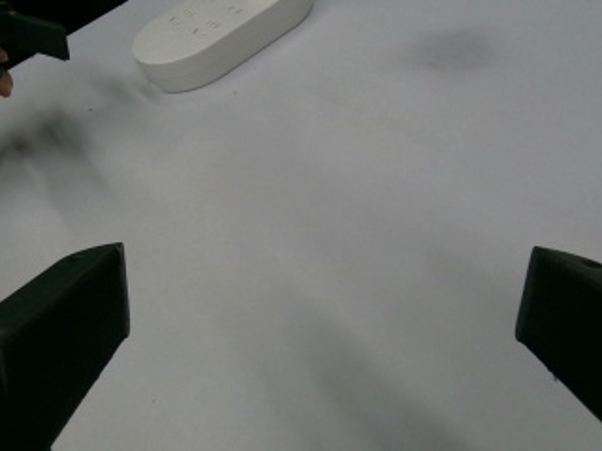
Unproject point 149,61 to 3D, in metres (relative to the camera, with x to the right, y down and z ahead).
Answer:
(-0.127, -0.138, 0.335)

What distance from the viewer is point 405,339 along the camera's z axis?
0.18 meters

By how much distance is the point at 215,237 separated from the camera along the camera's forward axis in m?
0.25

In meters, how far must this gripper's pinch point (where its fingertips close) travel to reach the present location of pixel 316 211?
0.13

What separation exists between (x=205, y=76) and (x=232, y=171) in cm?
11.5

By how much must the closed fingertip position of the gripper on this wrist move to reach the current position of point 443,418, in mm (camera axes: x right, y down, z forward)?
(53, 70, 51)

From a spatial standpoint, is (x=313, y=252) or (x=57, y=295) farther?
(x=313, y=252)

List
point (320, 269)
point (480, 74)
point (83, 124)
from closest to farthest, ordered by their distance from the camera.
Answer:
point (320, 269) → point (480, 74) → point (83, 124)

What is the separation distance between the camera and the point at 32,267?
26.7 centimetres

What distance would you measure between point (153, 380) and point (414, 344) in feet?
0.42

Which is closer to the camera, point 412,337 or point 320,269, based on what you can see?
point 412,337

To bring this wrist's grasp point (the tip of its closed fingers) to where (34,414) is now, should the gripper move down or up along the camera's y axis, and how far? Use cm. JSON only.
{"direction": "down", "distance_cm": 2.3}

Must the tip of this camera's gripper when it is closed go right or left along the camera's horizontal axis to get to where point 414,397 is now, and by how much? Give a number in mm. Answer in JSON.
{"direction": "right", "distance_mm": 44}

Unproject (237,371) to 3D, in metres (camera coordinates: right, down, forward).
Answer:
(-0.030, 0.070, 0.193)

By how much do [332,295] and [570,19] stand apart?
0.25 meters

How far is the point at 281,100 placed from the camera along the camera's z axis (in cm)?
31.1

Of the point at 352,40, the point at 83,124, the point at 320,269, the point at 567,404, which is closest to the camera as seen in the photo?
the point at 567,404

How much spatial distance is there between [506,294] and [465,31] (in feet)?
0.70

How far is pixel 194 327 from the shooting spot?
21.3cm

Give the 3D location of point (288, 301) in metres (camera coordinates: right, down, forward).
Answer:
(-0.007, 0.039, 0.209)

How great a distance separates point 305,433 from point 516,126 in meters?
0.20

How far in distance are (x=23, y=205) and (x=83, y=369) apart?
0.989ft

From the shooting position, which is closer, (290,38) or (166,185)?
(166,185)

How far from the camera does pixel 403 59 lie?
30.4cm

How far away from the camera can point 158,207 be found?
27.3 cm

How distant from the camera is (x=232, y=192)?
0.868 ft

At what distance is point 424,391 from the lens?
0.17 meters
